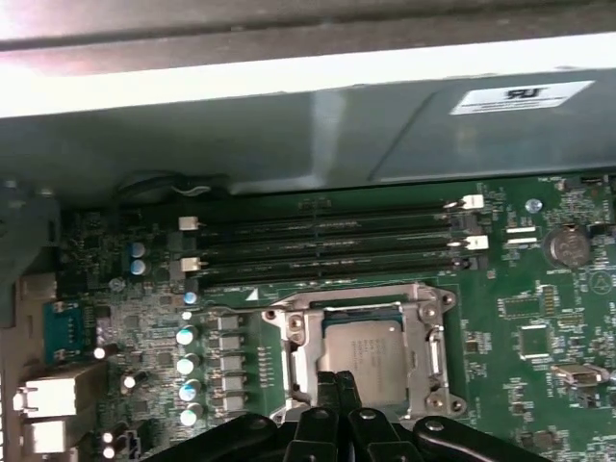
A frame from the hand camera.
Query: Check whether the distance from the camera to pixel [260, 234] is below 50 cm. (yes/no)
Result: Yes.
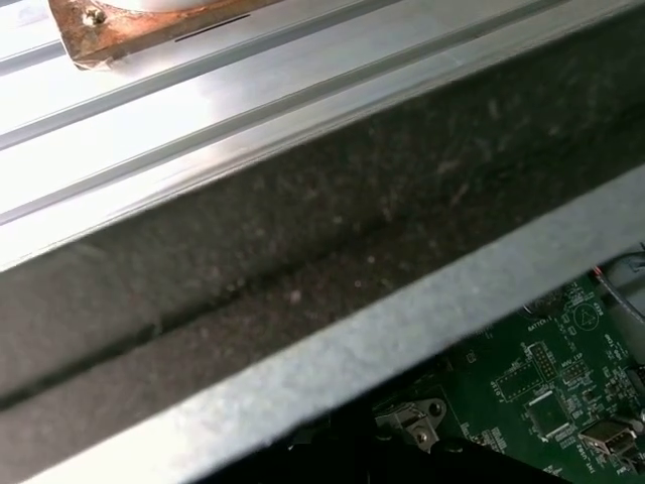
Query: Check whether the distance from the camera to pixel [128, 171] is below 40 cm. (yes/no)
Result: Yes.
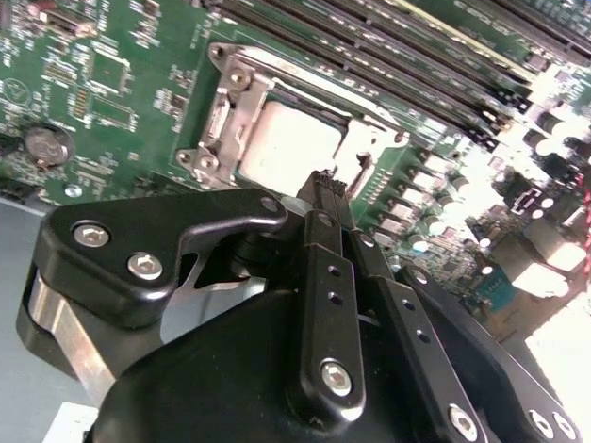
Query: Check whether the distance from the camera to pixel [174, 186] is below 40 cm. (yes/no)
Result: Yes.
